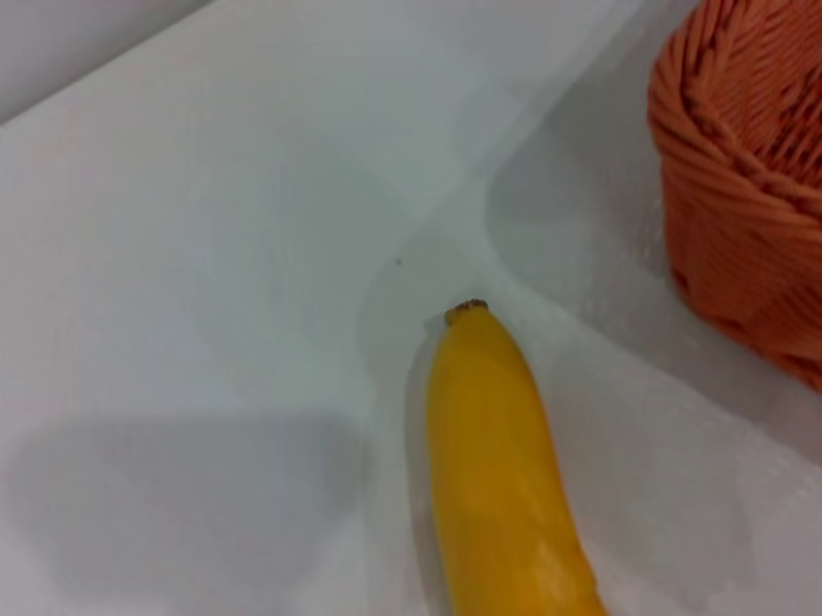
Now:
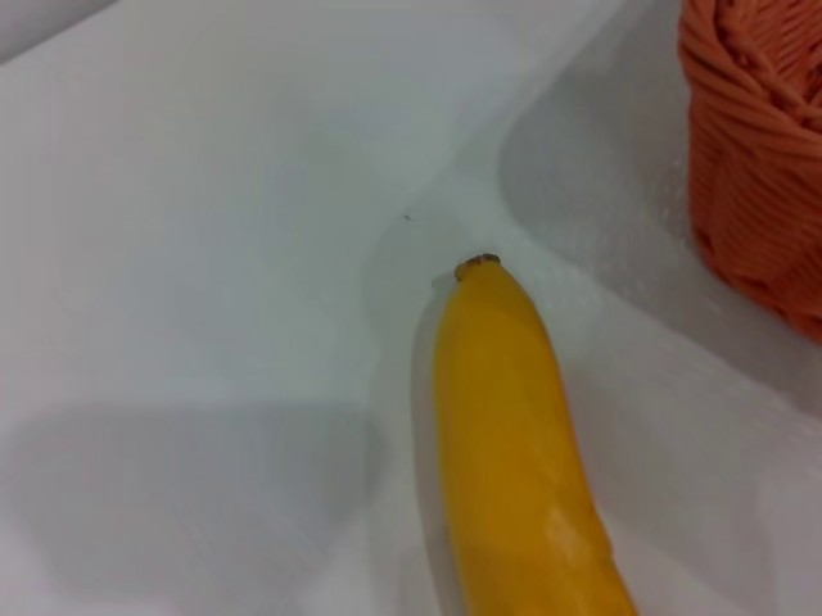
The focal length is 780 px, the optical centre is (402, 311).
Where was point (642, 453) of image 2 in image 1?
[626, 487]
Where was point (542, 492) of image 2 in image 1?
[530, 532]
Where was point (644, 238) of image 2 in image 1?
[625, 277]
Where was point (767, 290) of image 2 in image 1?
[741, 329]
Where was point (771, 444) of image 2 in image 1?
[748, 475]
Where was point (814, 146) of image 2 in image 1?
[775, 211]
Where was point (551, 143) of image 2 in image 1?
[535, 185]
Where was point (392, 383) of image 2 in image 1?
[387, 423]
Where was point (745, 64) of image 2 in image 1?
[709, 133]
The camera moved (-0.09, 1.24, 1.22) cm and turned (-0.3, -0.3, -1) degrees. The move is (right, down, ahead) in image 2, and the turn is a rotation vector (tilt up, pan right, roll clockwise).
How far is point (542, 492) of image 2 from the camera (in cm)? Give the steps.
Same point in image 1: (530, 532)
Lens distortion: small
With the camera's turn undone = (530, 532) rotated by (0.3, 0.3, 1) degrees = (530, 530)
Shift in y = 530 - 492 = 38 px
Pixels from centre = 530 - 311 = 219 px
Depth = (focal length * move down - pixels from centre * move ahead) / shift = (780 * 1.24 - 219 * 1.22) / 38 = (967.2 - 267.18) / 38 = 700.02 / 38 = 18.4 cm
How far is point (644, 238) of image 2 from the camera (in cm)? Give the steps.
Same point in image 1: (625, 277)
Lens distortion: small
With the camera's turn undone = (625, 277) rotated by (0.3, 0.3, 1) degrees = (630, 277)
Shift in y = 277 - 238 = 39 px
Pixels from centre = 277 - 311 = -34 px
Depth = (focal length * move down - pixels from centre * move ahead) / shift = (780 * 1.24 - (-34) * 1.22) / 39 = (967.2 - (-41.48)) / 39 = 1008.68 / 39 = 25.9 cm
